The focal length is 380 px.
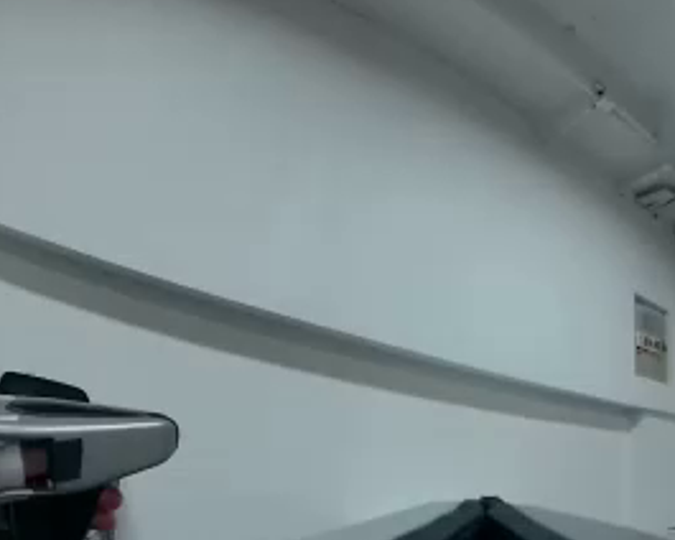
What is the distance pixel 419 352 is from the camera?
1.259 meters

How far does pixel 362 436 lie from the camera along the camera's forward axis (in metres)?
1.294

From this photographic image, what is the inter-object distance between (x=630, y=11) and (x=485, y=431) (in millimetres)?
2019

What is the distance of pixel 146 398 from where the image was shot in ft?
3.890

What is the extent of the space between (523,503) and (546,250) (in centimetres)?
117.0

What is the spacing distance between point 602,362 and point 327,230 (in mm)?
1389

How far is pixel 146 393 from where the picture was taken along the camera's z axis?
1.190 m

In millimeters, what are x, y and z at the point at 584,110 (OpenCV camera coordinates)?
(1095, -805, 1506)

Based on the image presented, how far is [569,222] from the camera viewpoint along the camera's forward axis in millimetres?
1669

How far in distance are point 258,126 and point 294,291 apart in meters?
0.581

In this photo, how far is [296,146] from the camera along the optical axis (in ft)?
4.478

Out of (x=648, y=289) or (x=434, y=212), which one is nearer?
(x=434, y=212)

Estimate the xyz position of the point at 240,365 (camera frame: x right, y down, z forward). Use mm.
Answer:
(-323, 301, 1283)

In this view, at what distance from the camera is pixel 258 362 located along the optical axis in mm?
1297

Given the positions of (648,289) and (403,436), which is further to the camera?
(648,289)

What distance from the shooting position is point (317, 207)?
4.328ft

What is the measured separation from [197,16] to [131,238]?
2.894 feet

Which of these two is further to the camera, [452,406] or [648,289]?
[648,289]

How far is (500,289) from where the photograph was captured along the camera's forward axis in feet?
4.685

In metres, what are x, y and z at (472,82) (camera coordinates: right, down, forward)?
(0.600, -0.940, 1.739)

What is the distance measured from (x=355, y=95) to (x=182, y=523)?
62.58 inches
